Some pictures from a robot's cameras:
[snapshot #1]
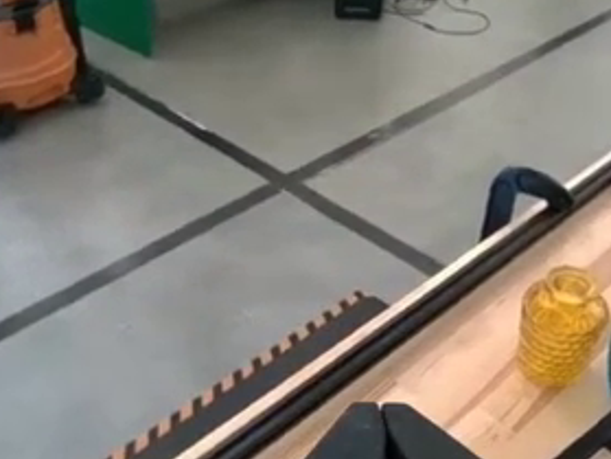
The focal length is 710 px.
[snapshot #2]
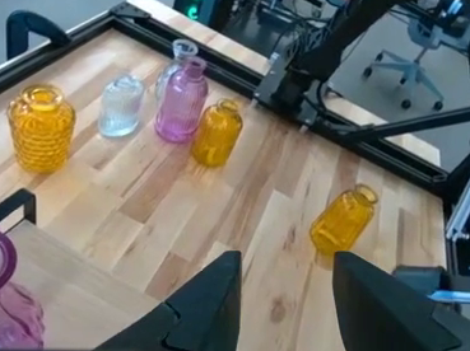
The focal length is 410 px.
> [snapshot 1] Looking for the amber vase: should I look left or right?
Right.
